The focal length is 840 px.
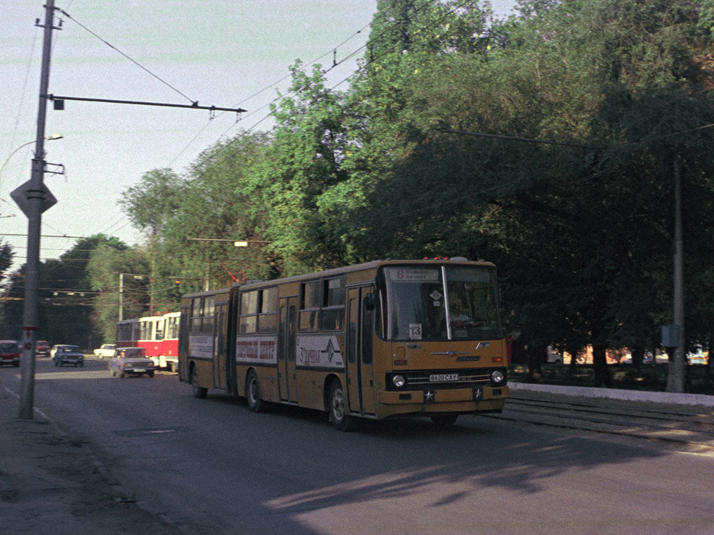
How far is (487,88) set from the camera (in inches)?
1033

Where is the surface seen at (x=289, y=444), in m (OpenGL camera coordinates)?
(-1.10, -2.89, -13.69)

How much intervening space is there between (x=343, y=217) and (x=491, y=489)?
24.9 metres

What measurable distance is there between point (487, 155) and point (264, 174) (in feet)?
57.1

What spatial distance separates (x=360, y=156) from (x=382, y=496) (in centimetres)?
2901

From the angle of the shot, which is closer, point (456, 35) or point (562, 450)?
point (562, 450)

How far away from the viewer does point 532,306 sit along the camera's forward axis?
3207 cm

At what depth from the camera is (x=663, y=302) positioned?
1174 inches

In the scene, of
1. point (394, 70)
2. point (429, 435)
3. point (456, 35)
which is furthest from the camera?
point (456, 35)

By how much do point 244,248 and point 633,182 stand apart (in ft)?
98.7

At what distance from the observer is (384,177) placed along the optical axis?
30.1 metres

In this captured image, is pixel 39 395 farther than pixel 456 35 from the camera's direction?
No

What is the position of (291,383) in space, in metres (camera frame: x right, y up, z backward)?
(-1.41, -2.50, -18.05)

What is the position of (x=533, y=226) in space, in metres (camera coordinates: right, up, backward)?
(6.47, 1.52, -30.77)

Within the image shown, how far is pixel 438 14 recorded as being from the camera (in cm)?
4841

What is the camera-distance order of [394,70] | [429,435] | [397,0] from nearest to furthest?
[429,435], [394,70], [397,0]

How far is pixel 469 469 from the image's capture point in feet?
35.6

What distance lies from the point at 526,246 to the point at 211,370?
46.9 ft

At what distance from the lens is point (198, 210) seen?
53.8 metres

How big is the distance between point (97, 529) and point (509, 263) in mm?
26801

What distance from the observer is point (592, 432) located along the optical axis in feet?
50.3

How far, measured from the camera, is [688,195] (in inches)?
1005

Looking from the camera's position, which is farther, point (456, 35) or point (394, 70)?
point (456, 35)
